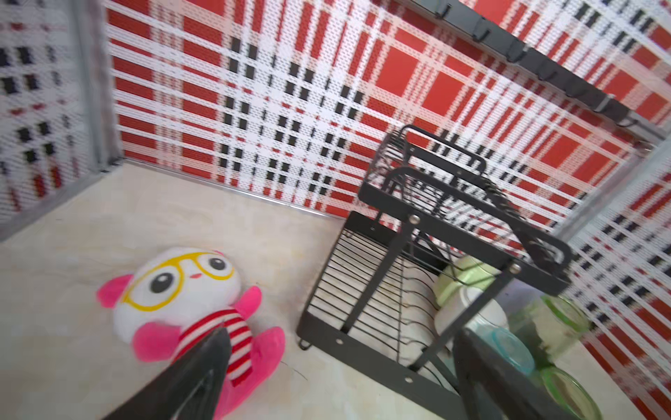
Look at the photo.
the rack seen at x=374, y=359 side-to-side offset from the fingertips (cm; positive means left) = -4.5
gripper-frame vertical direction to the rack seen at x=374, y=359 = down
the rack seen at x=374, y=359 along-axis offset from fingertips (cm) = 12.4
